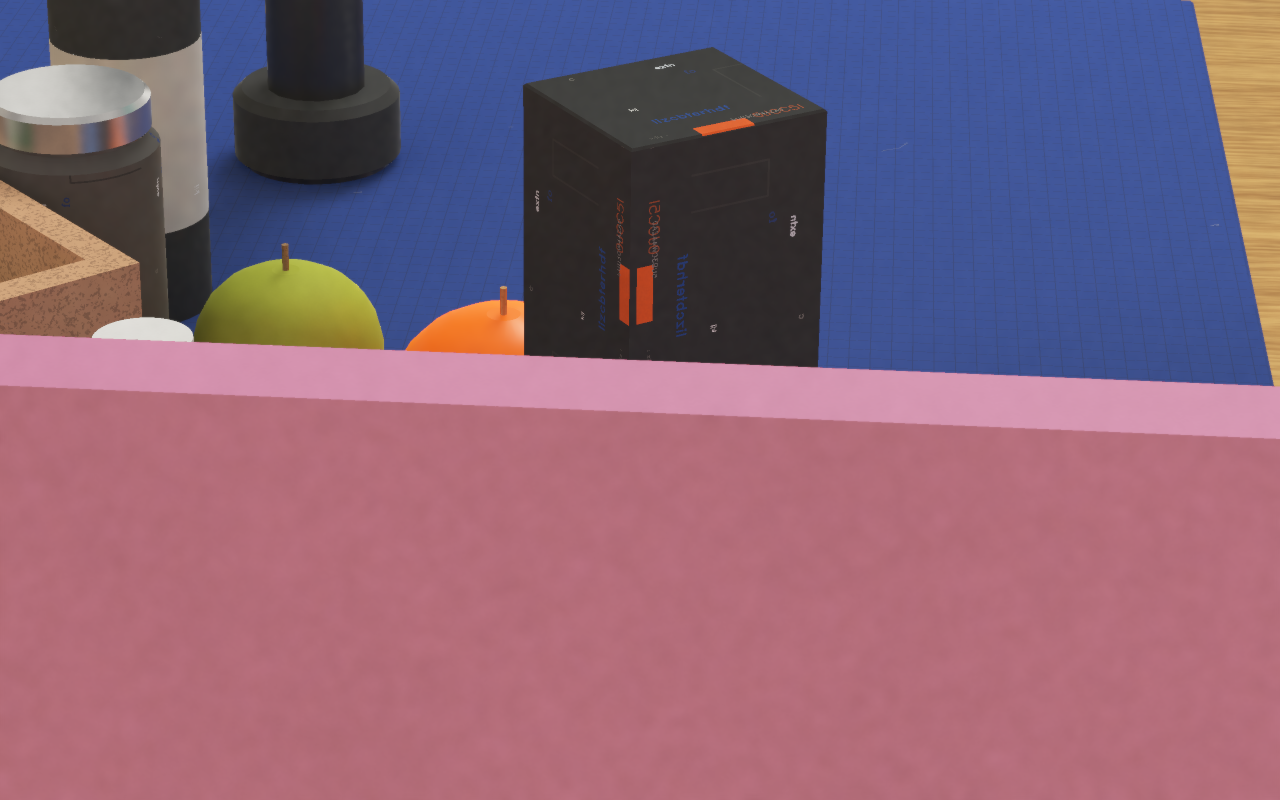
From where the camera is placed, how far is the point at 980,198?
1.572 m

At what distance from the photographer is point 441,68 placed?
171.5 cm

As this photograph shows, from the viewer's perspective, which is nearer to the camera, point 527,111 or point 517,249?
point 527,111

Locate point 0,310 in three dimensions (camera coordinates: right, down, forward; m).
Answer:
(-0.209, -0.029, 1.162)

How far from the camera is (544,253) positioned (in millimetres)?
1144

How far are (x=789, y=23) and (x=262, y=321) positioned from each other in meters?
0.547

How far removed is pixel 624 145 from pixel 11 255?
10.37 inches

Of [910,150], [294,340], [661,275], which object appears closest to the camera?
[661,275]

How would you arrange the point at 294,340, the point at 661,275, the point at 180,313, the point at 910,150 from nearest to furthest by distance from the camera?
the point at 661,275 → the point at 294,340 → the point at 180,313 → the point at 910,150

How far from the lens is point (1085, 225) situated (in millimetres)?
1545

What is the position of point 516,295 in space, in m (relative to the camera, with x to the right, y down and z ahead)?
(-0.051, -0.043, 1.469)

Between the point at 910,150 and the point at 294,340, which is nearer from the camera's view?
the point at 294,340

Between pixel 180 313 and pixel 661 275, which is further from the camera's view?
pixel 180 313

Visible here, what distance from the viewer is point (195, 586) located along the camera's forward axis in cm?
59.2

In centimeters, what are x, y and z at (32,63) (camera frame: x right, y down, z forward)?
(-29.4, -16.3, 171.5)

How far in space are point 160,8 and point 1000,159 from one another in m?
0.423

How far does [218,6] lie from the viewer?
5.885 feet

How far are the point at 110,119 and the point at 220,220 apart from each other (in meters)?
0.285

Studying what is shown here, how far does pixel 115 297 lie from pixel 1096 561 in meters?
0.663

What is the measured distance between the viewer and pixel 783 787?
0.601 metres

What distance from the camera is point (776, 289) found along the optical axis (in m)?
1.130

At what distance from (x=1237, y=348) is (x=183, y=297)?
16.79 inches

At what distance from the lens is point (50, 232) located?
1.213 m
